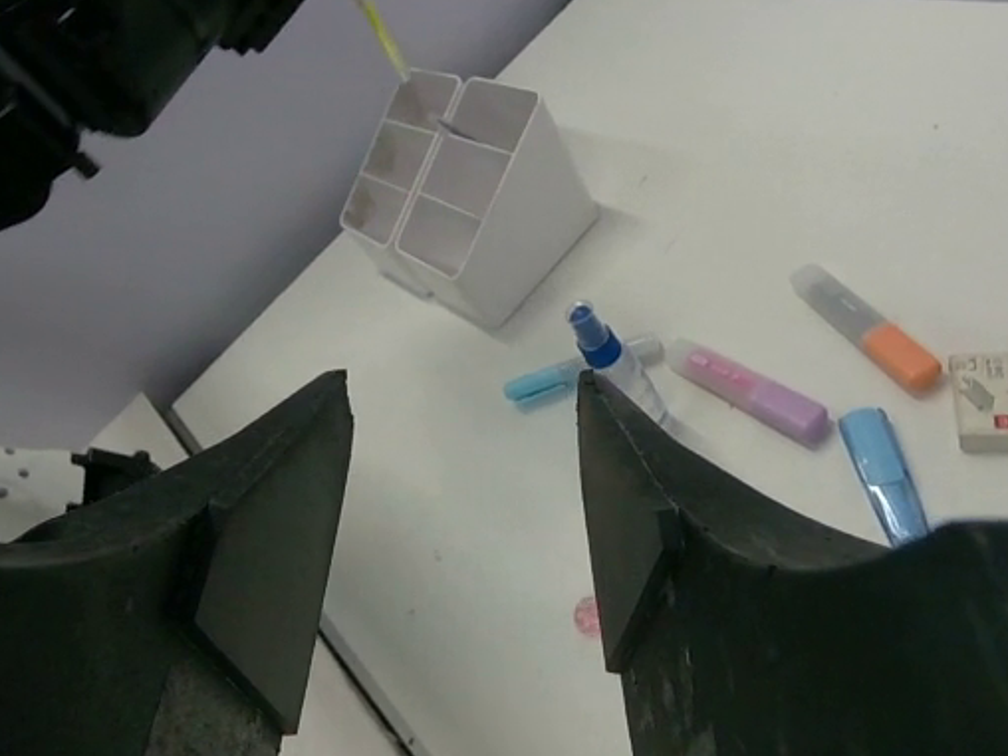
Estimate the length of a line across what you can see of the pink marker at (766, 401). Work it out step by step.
Physical size ≈ 12.1 cm
Opposite edges: (666, 351), (828, 432)
Apparent size = √((828 − 666)² + (432 − 351)²) = 181 px
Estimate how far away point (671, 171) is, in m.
0.67
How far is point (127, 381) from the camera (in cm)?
81.0
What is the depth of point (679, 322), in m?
0.57
